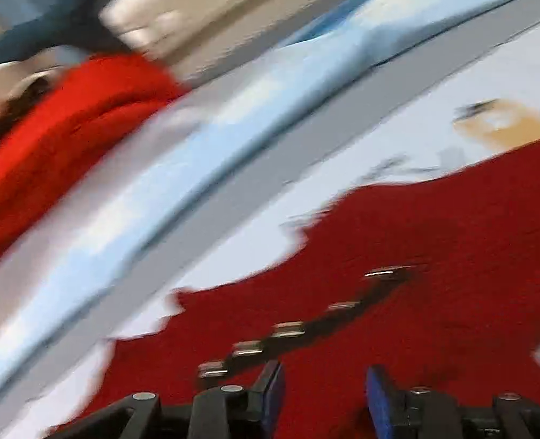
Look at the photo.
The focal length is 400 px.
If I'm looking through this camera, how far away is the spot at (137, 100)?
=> Estimated at 25.9 inches.
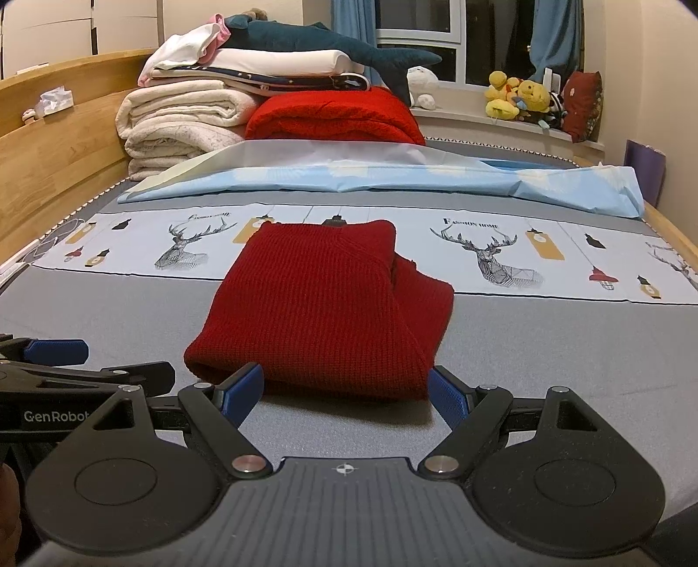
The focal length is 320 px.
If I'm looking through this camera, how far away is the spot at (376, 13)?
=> Estimated at 65.5 inches.
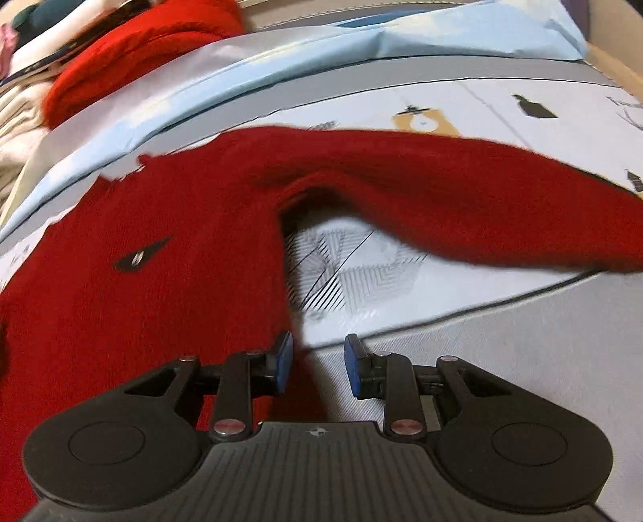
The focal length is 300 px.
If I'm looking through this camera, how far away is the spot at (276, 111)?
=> Estimated at 14.7 inches.
